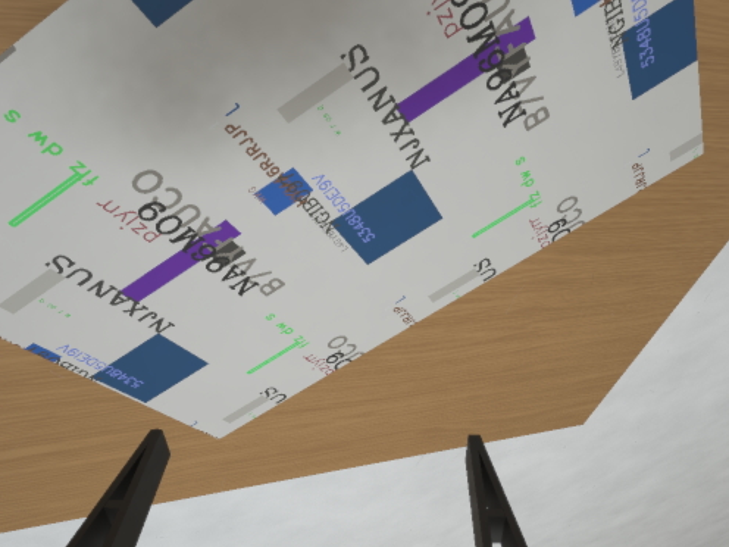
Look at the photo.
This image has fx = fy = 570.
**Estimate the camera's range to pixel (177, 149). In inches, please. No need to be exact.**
8 in

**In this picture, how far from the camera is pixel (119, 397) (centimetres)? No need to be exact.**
28 cm

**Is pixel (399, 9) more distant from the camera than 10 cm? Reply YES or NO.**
YES

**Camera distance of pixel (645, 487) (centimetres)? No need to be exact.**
65 cm

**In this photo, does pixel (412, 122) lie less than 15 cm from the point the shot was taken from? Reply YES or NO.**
NO

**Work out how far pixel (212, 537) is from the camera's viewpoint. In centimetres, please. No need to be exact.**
42 cm

